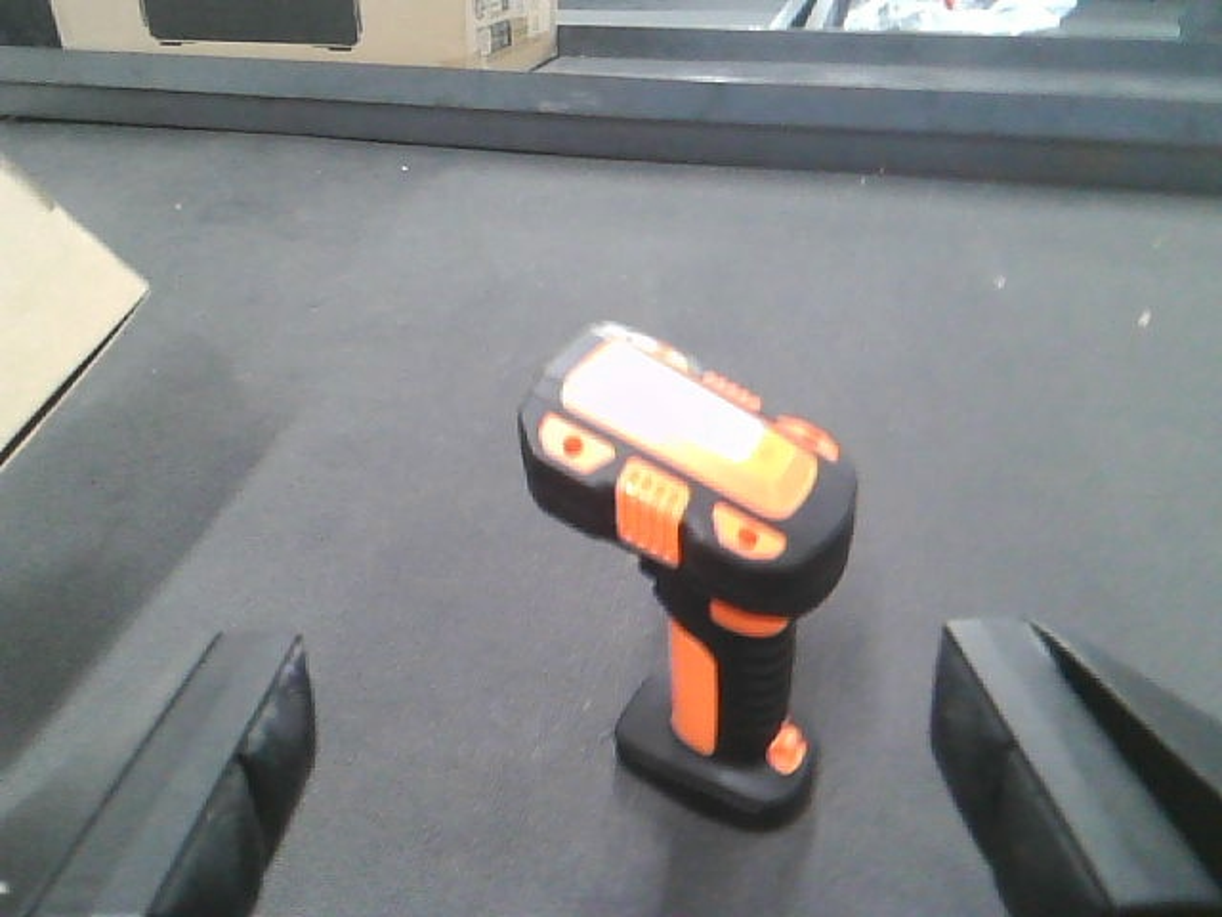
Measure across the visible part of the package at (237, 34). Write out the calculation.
Actual span ~ 52.1 cm
Opposite edges: (60, 34), (554, 34)
Span in pixels = 554 - 60 = 494 px
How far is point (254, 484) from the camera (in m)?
0.549
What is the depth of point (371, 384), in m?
0.623
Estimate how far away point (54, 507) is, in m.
0.542
